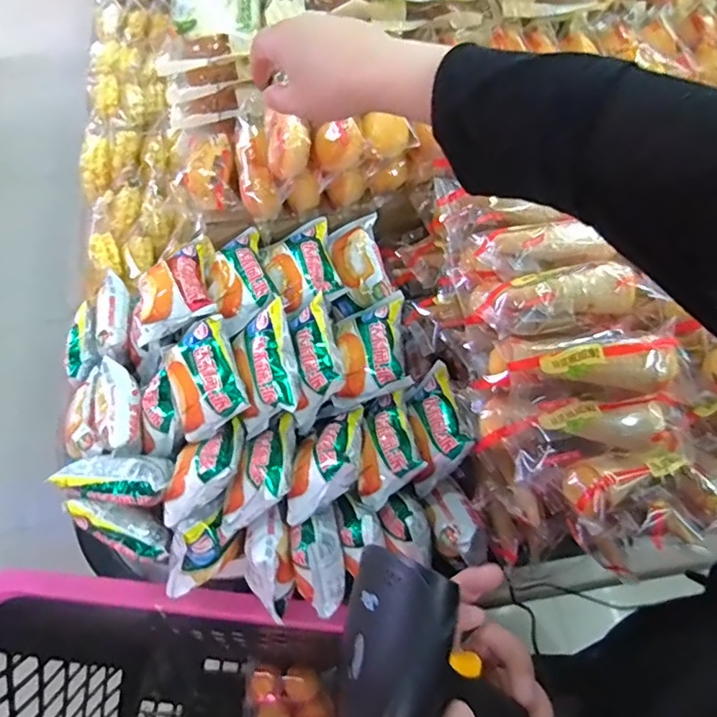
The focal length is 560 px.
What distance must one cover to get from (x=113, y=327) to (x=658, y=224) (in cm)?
47.0

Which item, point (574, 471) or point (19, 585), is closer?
point (574, 471)

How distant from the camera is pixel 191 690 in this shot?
35.59 inches

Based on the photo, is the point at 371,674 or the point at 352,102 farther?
the point at 352,102

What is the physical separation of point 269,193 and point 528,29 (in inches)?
11.78

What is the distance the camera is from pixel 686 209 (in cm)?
24.0

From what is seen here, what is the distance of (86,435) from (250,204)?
0.861 feet

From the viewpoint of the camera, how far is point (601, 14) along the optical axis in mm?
566

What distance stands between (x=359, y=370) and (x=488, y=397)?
0.112m

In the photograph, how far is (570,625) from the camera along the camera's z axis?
1.254 m

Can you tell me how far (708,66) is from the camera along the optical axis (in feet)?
1.668

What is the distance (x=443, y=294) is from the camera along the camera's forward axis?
19.39 inches

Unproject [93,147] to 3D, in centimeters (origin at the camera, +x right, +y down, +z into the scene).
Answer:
(-33.5, -26.6, 70.5)

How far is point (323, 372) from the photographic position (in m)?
0.461

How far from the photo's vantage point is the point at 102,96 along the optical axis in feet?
2.519

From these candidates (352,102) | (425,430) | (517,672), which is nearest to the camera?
(517,672)

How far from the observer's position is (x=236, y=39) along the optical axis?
506mm

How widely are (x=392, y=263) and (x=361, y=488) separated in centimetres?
21.9

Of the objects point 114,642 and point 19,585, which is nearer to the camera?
point 19,585

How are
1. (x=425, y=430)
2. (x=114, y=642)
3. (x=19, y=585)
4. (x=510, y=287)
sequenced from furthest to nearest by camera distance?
(x=114, y=642), (x=19, y=585), (x=425, y=430), (x=510, y=287)

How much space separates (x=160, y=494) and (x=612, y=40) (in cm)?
57.7

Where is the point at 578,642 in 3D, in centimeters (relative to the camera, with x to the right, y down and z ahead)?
(48.4, 62.5, 123.0)

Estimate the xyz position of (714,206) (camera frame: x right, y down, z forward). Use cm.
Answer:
(14.8, -6.3, 23.2)
